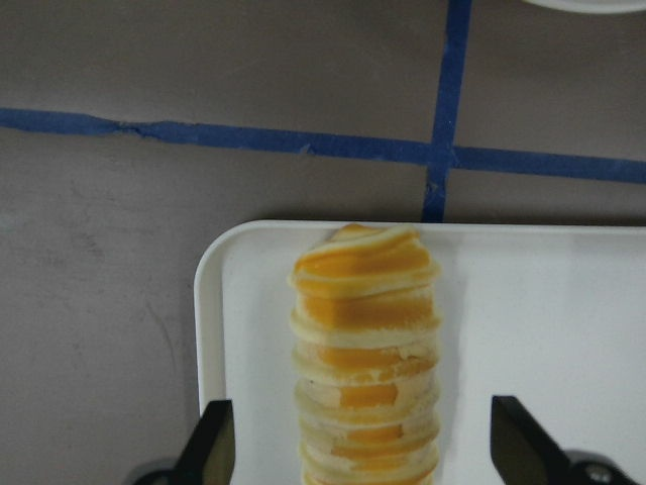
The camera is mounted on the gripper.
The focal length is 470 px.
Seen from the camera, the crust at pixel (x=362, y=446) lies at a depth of 199 mm.
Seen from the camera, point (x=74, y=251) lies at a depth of 230 mm.
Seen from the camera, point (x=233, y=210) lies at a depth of 223 mm.
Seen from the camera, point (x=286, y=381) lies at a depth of 239 mm.
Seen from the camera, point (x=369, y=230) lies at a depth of 202 mm.
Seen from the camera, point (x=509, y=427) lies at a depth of 131 mm.
